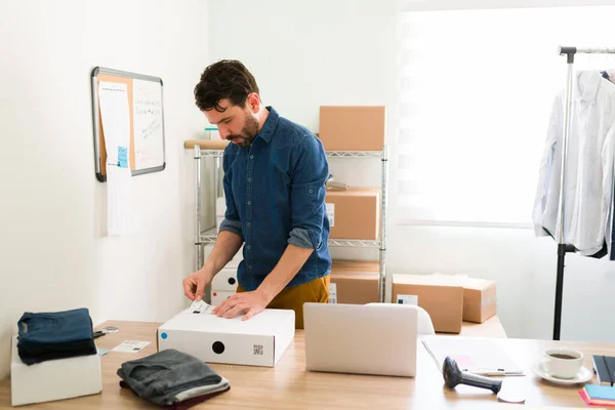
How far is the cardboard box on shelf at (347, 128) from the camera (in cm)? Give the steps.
Edges: (318, 128), (384, 128)
Physical size: about 35.1 cm
Size in the image = 384 - 318 = 66 px
Focal length: about 610 px
Depth = focal length * physical size / size in the image = 610 * 35.1 / 66 = 324.4 cm
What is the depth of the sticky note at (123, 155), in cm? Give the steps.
Edges: (122, 146), (122, 167)
Physical size: about 9.0 cm
Size in the image = 167 - 146 = 21 px
Depth = focal length * physical size / size in the image = 610 * 9.0 / 21 = 261.4 cm
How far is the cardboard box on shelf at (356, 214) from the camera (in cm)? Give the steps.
Edges: (325, 201), (380, 201)
Physical size: about 29.3 cm
Size in the image = 380 - 325 = 55 px
Depth = focal length * physical size / size in the image = 610 * 29.3 / 55 = 325.0 cm
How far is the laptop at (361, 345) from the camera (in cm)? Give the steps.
Edges: (304, 336), (417, 341)
Physical size: about 30.4 cm
Size in the image = sqrt((417 - 304)^2 + (341 - 336)^2) = 113 px
Depth = focal length * physical size / size in the image = 610 * 30.4 / 113 = 164.1 cm
